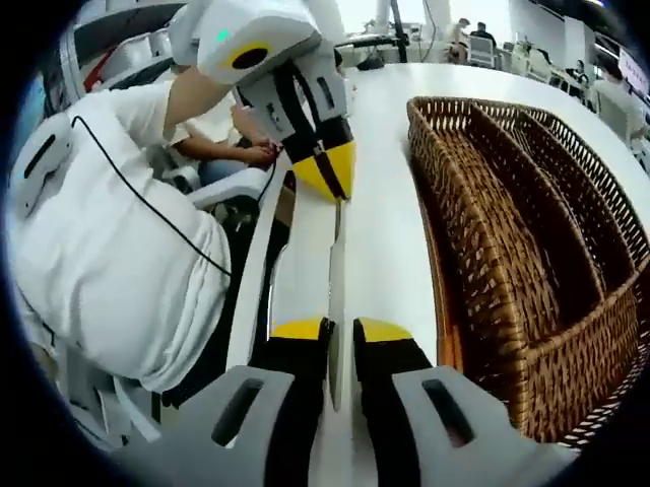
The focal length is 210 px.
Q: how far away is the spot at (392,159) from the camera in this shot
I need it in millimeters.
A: Its depth is about 216 mm.
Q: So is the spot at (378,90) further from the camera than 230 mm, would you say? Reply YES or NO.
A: YES
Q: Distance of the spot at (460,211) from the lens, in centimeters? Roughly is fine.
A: I'd estimate 11 cm.
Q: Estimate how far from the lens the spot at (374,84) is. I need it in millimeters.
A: The spot at (374,84) sits about 407 mm away.
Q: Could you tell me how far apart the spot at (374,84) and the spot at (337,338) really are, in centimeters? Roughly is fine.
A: Estimated: 50 cm.
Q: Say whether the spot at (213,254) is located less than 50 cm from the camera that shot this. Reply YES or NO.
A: YES
